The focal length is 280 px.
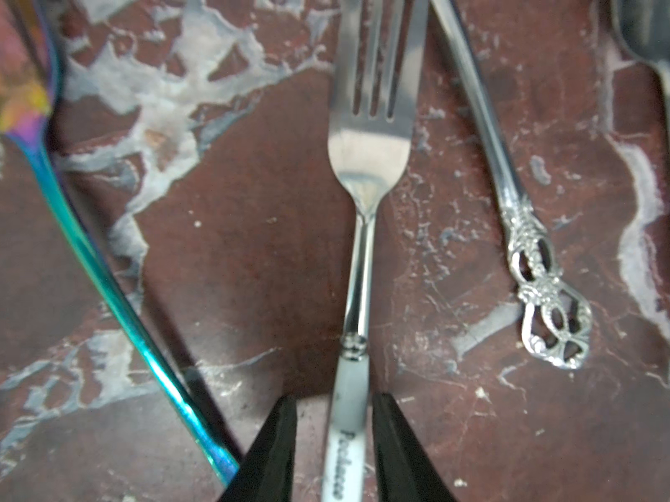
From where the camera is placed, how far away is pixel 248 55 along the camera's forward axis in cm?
7.1

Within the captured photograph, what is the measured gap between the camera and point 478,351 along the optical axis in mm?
102

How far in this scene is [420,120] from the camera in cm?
8.0

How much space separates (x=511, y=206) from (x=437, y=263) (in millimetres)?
27

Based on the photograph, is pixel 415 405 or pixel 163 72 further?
pixel 415 405

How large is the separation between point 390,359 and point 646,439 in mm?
125

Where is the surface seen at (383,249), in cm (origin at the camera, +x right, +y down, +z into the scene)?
(1.5, -0.1, 8.8)

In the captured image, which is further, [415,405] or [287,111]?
[415,405]

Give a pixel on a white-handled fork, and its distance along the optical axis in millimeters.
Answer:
(367, 143), 79 millimeters

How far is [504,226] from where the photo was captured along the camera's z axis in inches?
3.50

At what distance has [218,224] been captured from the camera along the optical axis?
0.264ft

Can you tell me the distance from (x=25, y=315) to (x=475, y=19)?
0.484ft

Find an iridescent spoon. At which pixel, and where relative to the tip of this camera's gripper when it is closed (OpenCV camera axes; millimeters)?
(83, 243), offset (-65, -51, -24)

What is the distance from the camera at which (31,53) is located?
2.53 inches

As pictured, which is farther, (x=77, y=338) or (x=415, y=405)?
(x=415, y=405)

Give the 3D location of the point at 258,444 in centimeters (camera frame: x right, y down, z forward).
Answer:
(-1.9, 4.5, 7.1)

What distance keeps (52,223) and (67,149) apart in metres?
0.02

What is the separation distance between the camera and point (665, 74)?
0.08 m

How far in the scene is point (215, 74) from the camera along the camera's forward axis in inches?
2.81

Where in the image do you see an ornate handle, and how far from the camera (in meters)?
(539, 278), 0.094 meters
